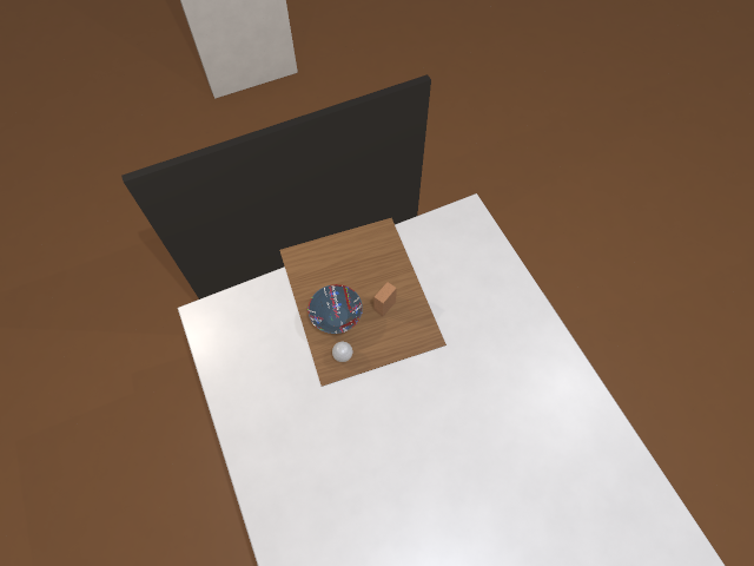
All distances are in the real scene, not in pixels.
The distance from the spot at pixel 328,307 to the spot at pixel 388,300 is 0.132 metres.
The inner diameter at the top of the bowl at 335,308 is 0.104 metres.
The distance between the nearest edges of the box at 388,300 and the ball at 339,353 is 0.095 metres.
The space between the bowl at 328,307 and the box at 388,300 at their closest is 0.024 metres.
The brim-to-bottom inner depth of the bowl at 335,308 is 0.036 metres.
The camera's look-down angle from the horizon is 62°.
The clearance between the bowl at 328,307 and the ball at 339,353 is 0.017 metres.
